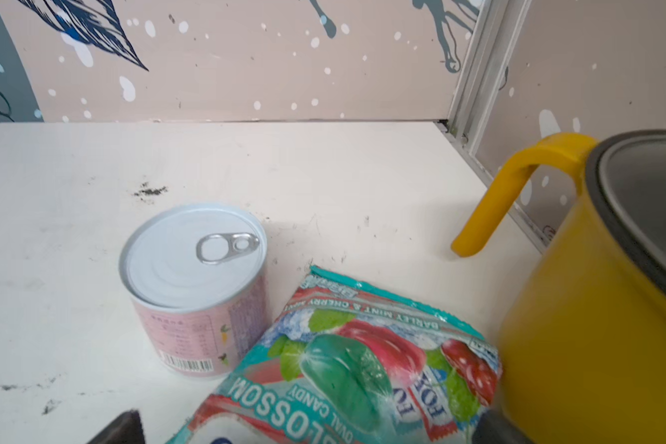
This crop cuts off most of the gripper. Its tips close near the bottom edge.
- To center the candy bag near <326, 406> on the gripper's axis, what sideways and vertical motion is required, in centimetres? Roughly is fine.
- It's 1 centimetre to the right and 4 centimetres down.
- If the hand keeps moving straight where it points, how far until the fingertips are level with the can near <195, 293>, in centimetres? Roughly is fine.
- 7 centimetres more.
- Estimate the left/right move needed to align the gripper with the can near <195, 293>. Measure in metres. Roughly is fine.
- Best guess: 0.05 metres to the left.
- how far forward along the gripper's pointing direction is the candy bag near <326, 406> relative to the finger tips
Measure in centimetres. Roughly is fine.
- Estimated 4 centimetres.
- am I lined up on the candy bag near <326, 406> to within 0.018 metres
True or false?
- false
